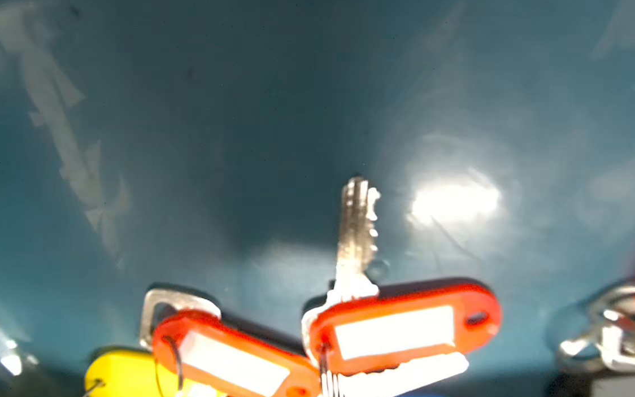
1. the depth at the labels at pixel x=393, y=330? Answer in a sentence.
Along the camera's viewing axis, the labels at pixel x=393, y=330 is 106 millimetres out.
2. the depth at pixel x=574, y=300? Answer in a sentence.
Along the camera's viewing axis, pixel x=574, y=300 is 109 millimetres out.
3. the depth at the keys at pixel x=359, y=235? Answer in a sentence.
Along the camera's viewing axis, the keys at pixel x=359, y=235 is 97 millimetres out.
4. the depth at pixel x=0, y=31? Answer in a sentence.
Along the camera's viewing axis, pixel x=0, y=31 is 73 millimetres out.
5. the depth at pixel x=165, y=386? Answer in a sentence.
Along the camera's viewing axis, pixel x=165, y=386 is 114 millimetres out.
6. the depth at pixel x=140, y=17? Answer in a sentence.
Along the camera's viewing axis, pixel x=140, y=17 is 73 millimetres out.
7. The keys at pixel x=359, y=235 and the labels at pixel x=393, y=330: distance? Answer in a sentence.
The Euclidean distance from the keys at pixel x=359, y=235 to the labels at pixel x=393, y=330 measures 30 millimetres.
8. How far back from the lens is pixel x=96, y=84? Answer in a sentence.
Pixel x=96, y=84 is at a depth of 78 millimetres.
